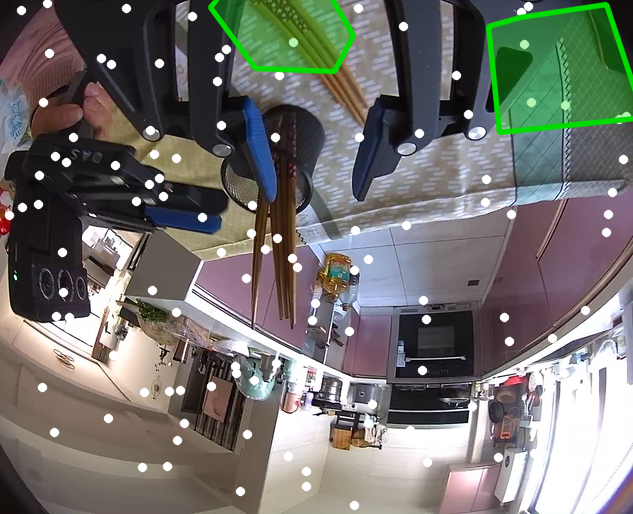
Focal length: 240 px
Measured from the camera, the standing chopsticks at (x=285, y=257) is 23.8 cm away.
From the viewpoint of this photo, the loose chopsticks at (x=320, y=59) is 17.4 cm away.
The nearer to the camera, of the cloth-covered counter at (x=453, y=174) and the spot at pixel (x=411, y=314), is the cloth-covered counter at (x=453, y=174).
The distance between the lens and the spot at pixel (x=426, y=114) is 6.0 cm.
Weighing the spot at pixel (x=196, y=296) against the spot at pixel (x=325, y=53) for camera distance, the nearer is the spot at pixel (x=325, y=53).
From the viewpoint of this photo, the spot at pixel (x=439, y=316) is 208.7 cm away.
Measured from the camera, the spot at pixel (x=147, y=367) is 380.5 cm away.
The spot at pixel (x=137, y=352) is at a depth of 412.6 cm.
